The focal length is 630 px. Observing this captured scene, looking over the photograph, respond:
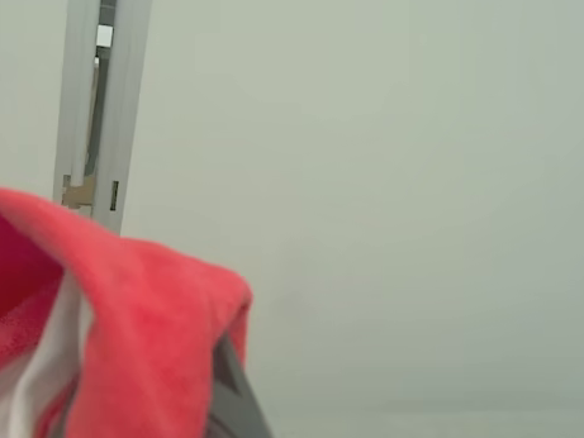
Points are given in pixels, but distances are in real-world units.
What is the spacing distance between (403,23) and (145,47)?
313 millimetres

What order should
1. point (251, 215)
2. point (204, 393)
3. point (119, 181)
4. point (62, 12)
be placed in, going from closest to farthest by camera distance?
point (204, 393) → point (62, 12) → point (119, 181) → point (251, 215)

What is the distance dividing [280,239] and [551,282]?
17.82 inches

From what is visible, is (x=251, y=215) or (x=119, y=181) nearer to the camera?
(x=119, y=181)

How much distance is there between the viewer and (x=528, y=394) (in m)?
1.077

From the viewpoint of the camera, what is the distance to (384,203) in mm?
852

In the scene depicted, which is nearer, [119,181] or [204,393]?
[204,393]

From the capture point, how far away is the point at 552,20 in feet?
2.897

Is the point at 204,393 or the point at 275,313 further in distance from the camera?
the point at 275,313

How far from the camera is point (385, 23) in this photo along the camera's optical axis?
0.779 meters

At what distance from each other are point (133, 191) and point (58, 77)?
152 mm

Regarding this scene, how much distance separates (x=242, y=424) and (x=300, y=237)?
2.420 ft

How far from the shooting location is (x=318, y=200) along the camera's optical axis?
2.650 feet

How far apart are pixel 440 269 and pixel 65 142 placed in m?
0.541

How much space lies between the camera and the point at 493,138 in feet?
2.941

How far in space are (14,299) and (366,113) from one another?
0.733 metres

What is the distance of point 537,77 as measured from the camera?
898 mm

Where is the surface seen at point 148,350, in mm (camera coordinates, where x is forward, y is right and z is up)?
(74, -17, -16)

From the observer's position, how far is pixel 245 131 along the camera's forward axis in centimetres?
73.8

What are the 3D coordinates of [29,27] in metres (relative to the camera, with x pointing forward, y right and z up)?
(0.599, -0.263, 0.198)

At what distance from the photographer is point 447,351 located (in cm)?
97.5

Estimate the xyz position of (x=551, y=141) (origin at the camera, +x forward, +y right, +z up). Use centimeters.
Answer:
(93.9, 33.8, 10.2)

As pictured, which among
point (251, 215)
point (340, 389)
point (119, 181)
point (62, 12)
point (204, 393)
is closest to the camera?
point (204, 393)
